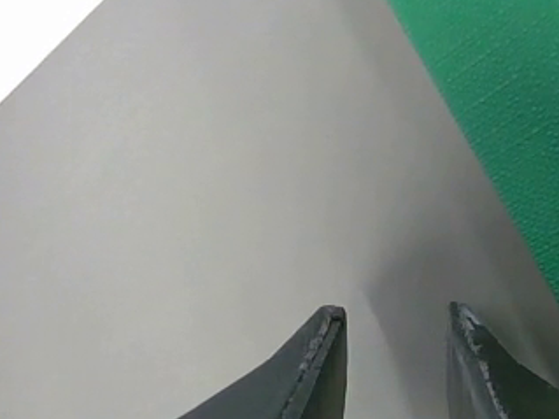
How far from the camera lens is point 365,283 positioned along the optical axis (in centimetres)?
15.9

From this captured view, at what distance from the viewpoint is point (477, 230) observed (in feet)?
0.471

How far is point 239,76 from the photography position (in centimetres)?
18.4

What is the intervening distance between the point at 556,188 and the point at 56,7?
159 millimetres

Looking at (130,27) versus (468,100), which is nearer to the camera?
(468,100)

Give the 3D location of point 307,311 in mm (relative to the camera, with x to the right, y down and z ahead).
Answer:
(7, 25, 168)

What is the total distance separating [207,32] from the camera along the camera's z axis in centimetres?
19.1

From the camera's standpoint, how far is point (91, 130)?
0.217 m

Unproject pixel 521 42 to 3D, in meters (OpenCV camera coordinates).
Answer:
(0.050, -0.035, 0.138)

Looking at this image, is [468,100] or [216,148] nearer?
[468,100]

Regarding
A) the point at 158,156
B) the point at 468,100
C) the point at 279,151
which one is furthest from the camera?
the point at 158,156

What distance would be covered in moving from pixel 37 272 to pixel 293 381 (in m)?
0.151

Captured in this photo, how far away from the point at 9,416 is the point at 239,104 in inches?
5.16

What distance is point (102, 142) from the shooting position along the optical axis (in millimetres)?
214

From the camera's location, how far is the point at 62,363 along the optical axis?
0.722 ft

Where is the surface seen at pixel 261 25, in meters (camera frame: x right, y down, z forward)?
(-0.004, -0.047, 0.181)

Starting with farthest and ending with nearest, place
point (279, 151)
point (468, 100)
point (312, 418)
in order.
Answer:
point (279, 151) > point (468, 100) > point (312, 418)

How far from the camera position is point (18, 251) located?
0.769 ft

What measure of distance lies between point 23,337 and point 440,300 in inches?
5.69

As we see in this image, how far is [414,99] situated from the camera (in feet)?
0.505

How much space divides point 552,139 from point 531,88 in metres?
0.012

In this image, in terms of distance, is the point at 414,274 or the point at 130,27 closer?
the point at 414,274
